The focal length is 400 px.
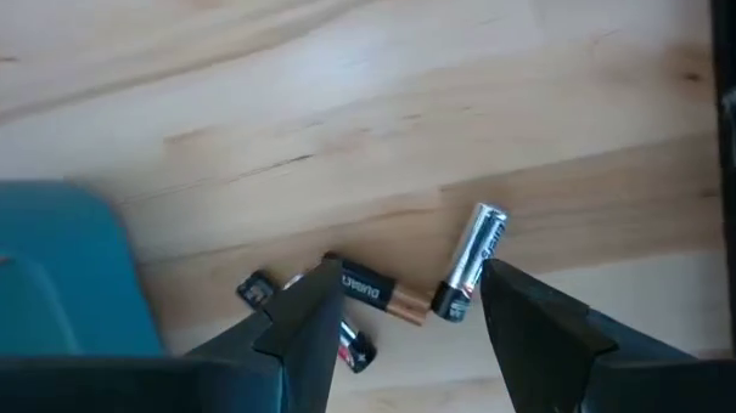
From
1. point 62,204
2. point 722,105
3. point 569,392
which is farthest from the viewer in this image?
point 62,204

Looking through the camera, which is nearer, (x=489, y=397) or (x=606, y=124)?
(x=606, y=124)

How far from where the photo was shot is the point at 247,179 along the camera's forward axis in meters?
0.170

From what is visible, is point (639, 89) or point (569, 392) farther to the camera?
point (639, 89)

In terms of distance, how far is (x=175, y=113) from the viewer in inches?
6.64

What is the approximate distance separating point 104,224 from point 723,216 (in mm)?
247

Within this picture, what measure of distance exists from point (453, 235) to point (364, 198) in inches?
1.55

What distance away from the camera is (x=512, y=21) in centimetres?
14.2

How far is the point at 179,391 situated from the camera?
3.5 cm

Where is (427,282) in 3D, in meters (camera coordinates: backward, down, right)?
(-0.168, 0.032, 0.025)

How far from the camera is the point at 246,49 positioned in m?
0.158

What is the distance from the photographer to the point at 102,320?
15.3 centimetres

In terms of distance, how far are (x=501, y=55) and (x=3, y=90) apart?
21.6cm

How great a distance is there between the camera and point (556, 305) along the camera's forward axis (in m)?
0.075

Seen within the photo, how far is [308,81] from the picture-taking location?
0.517 ft

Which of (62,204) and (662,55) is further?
(62,204)

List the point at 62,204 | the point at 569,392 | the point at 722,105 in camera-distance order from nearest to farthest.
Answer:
the point at 569,392
the point at 722,105
the point at 62,204

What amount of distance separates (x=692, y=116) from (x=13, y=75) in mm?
277

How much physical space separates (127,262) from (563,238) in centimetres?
18.5

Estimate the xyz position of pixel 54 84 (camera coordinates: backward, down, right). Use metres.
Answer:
(-0.175, -0.054, -0.138)

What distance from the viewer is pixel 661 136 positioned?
0.466 ft

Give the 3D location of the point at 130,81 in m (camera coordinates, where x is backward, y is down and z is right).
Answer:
(-0.169, -0.053, -0.101)

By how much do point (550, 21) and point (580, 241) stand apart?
8.3 cm
